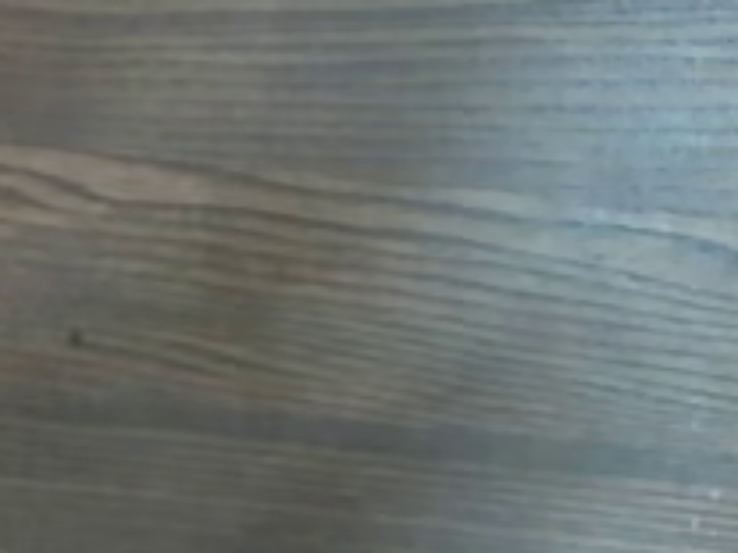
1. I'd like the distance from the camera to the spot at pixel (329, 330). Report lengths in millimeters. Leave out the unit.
360
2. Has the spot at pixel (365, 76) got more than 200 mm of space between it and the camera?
yes
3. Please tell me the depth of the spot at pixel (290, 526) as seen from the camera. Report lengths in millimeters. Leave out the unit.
363
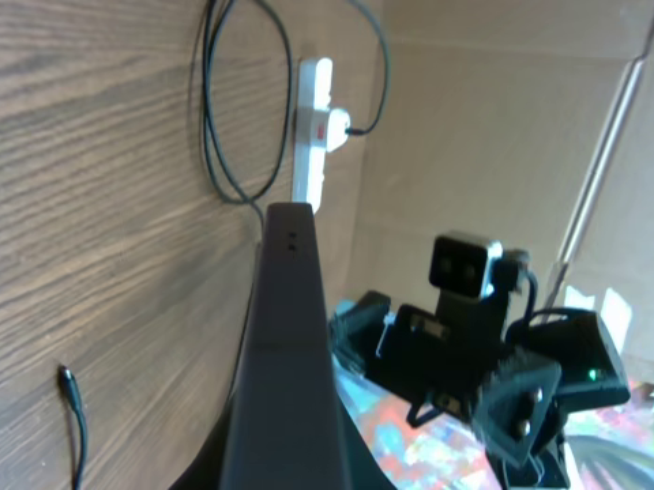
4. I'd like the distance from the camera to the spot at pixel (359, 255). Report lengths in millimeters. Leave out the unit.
1041
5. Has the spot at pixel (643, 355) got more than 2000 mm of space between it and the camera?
no
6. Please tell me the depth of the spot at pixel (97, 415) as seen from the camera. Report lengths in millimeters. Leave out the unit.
320
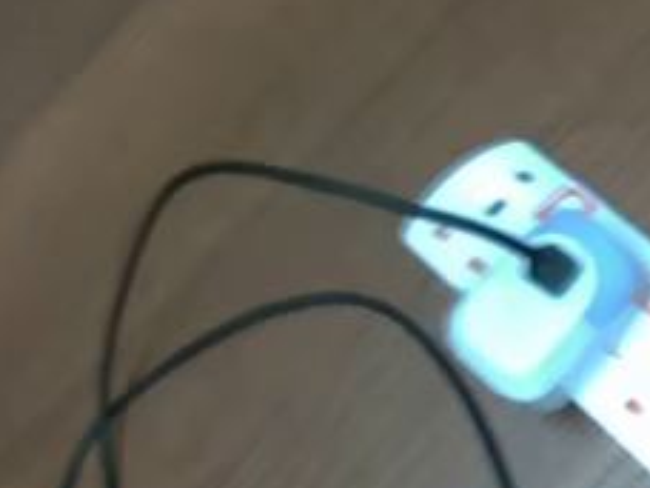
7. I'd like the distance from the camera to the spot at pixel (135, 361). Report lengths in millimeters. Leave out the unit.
473
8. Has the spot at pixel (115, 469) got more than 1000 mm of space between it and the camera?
no
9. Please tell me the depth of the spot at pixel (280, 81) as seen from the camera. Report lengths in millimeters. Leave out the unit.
490
